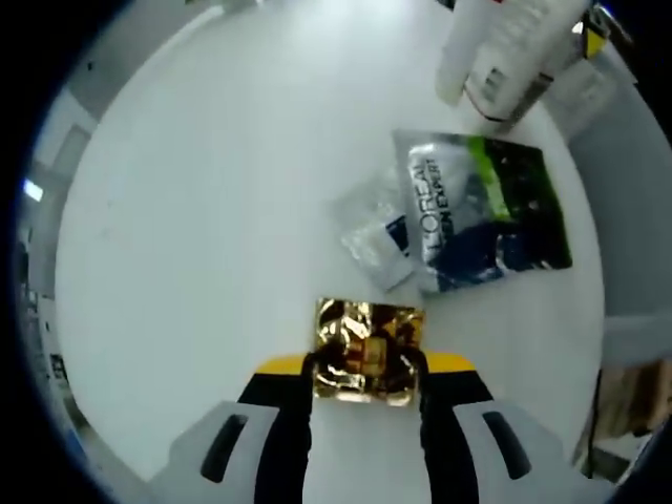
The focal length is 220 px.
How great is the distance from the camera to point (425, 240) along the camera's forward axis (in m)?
0.13

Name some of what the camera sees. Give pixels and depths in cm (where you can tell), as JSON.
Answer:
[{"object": "small clear sachet", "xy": [376, 227]}, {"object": "gold foil sachet", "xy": [366, 349], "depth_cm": 11.6}, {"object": "dark sachet", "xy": [485, 210], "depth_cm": 13.4}]

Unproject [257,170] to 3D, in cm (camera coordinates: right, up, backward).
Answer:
(-7.3, 6.5, -14.5)

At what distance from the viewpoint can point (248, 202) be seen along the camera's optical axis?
14.1 cm

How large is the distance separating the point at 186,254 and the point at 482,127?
0.814 feet

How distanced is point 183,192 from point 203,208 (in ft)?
0.12

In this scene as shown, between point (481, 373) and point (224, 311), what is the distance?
0.18m

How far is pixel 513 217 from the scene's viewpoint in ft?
0.43

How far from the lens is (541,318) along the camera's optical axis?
123 mm

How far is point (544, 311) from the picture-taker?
12.4 centimetres

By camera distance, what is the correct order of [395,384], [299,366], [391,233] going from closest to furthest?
[299,366], [395,384], [391,233]

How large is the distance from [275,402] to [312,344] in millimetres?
61

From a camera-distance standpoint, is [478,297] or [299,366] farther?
[478,297]

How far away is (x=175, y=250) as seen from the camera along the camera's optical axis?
0.14 m

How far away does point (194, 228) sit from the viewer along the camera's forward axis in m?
0.14

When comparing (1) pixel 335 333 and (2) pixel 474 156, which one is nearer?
(1) pixel 335 333

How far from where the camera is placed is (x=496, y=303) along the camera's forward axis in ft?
0.41

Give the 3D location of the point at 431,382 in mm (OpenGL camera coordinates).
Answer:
(28, -48, -73)
